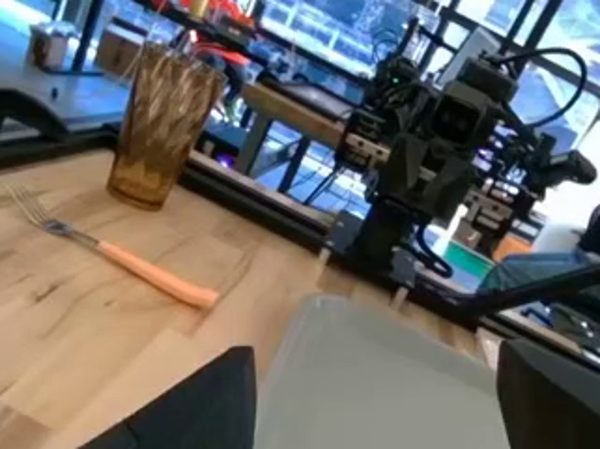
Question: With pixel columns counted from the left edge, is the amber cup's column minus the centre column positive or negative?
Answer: negative

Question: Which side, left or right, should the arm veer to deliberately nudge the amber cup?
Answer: left

